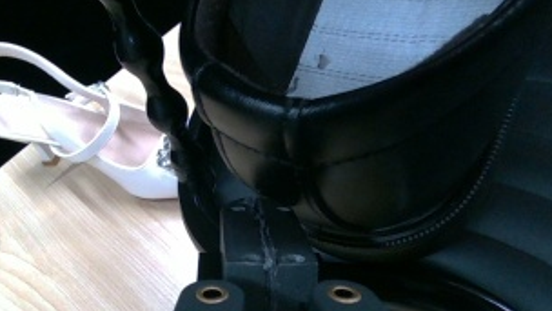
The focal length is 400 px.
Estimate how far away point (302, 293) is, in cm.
8.2
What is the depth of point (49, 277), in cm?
30.7
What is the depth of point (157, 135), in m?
0.337
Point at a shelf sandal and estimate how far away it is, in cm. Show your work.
Position in the image: (86, 128)
Edges: (55, 159), (88, 88)
Size in pixels = √((88 - 55)² + (159 - 88)²) = 78 px
True size ≈ 6.6 cm
Distance = focal length × true size / size in pixels = 400 × 6.6 / 78 = 33.8 cm
